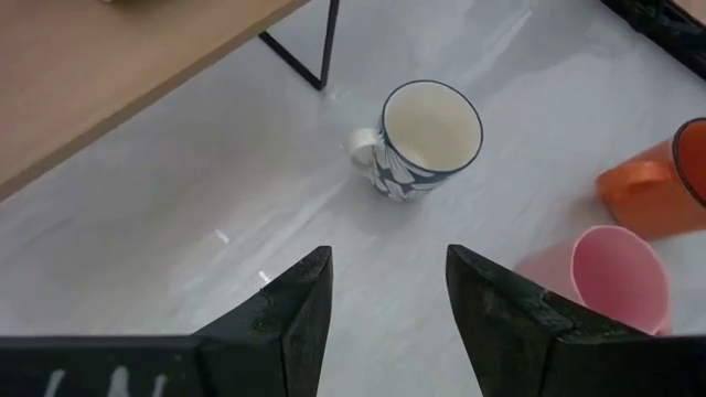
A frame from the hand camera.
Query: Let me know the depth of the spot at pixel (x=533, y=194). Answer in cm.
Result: I'd say 40.5 cm.
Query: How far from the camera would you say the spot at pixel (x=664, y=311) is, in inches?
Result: It's roughly 10.9 in from the lens.
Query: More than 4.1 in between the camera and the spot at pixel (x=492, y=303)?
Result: no
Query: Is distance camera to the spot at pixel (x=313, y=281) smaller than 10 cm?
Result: yes
